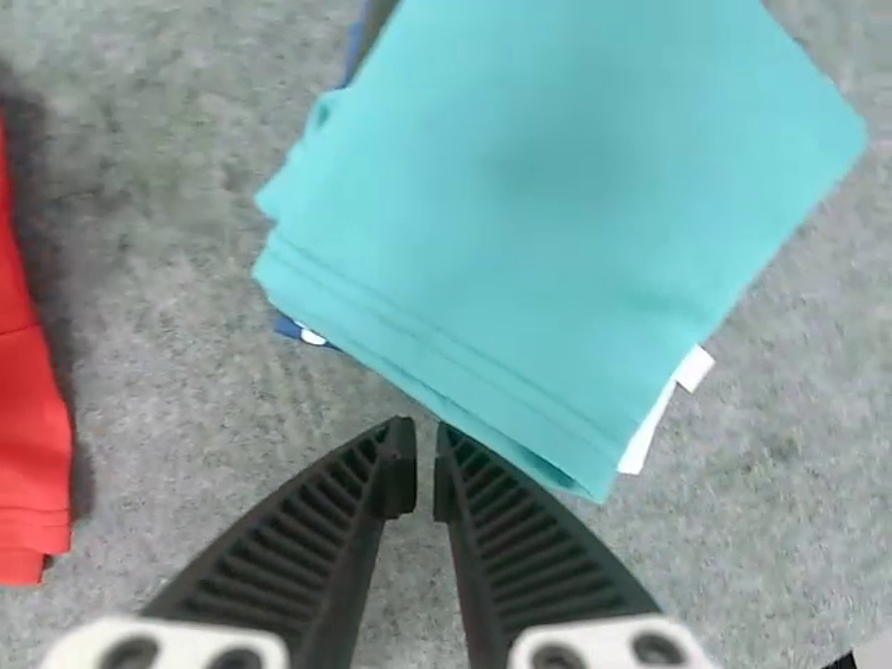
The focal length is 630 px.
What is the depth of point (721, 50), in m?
0.194
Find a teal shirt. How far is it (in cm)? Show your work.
Pixel: (558, 237)
Opposite edges: (373, 47), (728, 310)
Size in pixels = √((728 - 373)² + (310 - 47)²) = 442 px
True size ≈ 13.9 cm
Distance from the camera = focal length · true size / size in pixels = 630 · 13.9 / 442 = 19.8 cm
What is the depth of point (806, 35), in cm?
28.2
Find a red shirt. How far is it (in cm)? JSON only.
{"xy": [28, 460], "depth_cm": 25.9}
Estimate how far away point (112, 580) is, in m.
0.270
